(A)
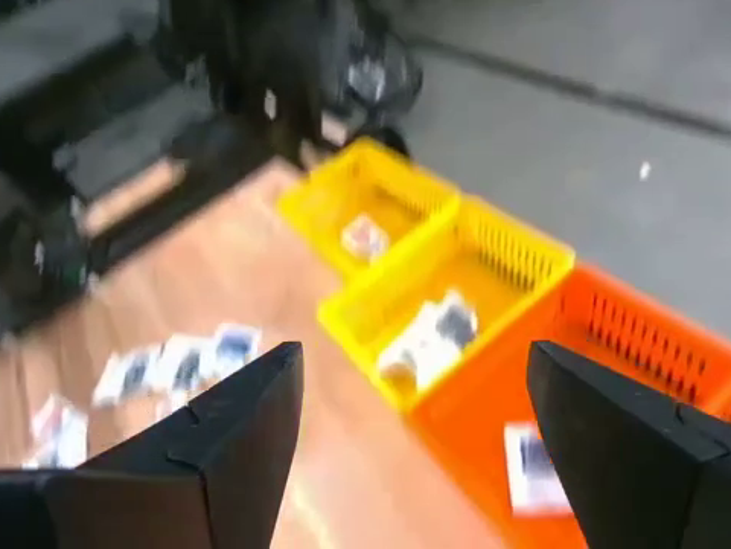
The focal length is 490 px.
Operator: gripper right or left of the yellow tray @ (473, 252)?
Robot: left
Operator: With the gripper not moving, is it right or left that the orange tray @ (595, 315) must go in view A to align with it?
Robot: left
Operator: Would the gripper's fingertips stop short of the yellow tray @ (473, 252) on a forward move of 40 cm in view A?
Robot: no
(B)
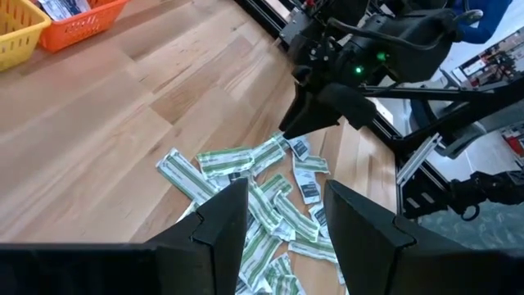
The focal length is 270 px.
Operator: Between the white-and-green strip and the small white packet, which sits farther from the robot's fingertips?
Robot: the white-and-green strip
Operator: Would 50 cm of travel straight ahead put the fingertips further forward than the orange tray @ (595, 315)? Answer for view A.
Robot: yes
